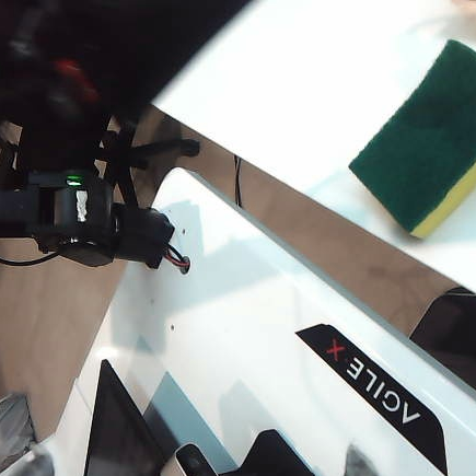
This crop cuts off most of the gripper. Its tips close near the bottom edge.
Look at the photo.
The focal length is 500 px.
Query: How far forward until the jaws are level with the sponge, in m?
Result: Roughly 0.238 m.
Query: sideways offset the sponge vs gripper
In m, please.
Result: It's 0.135 m right.
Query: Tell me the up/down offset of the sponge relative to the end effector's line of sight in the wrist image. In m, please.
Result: About 0.001 m up.
